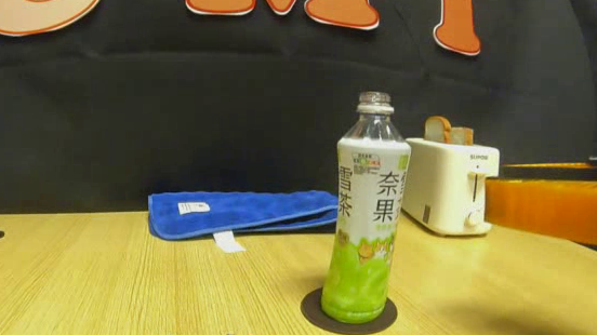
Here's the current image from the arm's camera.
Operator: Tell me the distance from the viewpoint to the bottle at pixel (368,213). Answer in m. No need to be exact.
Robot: 0.27
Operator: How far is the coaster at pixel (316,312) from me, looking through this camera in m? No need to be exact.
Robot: 0.31
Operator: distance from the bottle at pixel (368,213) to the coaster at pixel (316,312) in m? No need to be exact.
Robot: 0.13
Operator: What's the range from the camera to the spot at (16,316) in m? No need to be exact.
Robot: 0.22
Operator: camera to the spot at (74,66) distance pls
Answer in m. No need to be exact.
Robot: 0.49
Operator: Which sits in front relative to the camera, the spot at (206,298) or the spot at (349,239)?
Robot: spot at (349,239)
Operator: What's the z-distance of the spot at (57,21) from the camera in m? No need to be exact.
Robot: 0.46
